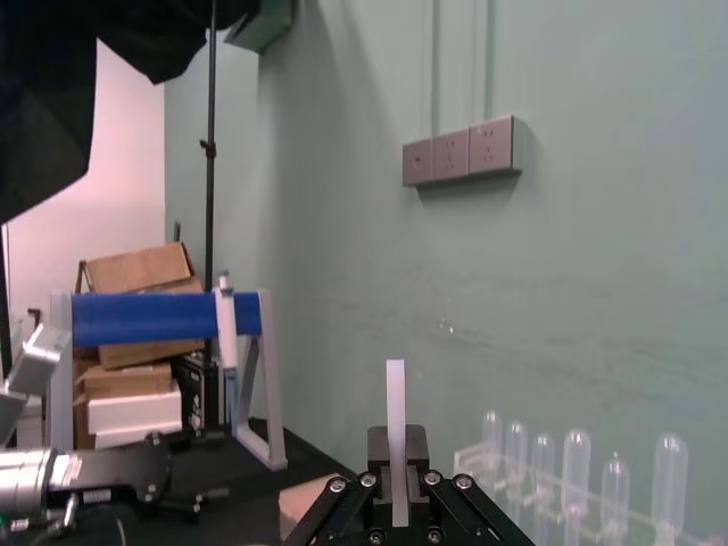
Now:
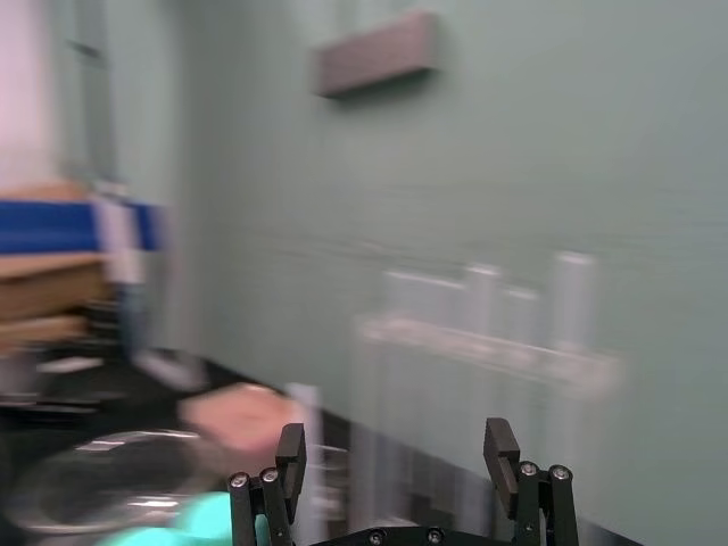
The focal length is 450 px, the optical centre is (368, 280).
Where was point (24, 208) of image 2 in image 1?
[156, 303]
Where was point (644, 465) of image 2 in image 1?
out of view
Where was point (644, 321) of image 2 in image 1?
out of view
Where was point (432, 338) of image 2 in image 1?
[527, 485]
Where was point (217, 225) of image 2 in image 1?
[305, 296]
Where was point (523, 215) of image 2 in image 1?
[613, 316]
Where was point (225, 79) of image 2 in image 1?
[320, 164]
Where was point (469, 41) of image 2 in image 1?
[555, 145]
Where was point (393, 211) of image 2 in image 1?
[476, 299]
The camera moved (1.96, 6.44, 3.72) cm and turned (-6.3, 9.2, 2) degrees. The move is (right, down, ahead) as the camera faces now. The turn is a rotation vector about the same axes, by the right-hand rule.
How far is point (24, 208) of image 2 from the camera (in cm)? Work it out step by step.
In image 1: (156, 303)
Lens distortion: small
With the camera's turn undone = (156, 303) rotated by (6.3, -9.2, -2) degrees = (60, 263)
Parallax in y = 263 - 208 = 55 px
Pixels from centre = 263 - 280 = -17 px
Depth = (focal length * move down - pixels from centre * move ahead) / parallax = (450 * 6.44 - (-17) * 3.72) / 55 = (2898 - (-63.24)) / 55 = 2961.24 / 55 = 53.8 cm
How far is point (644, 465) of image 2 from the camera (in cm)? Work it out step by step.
In image 1: out of view, so can't triangulate
Depth by eye ≈ 58.6 cm
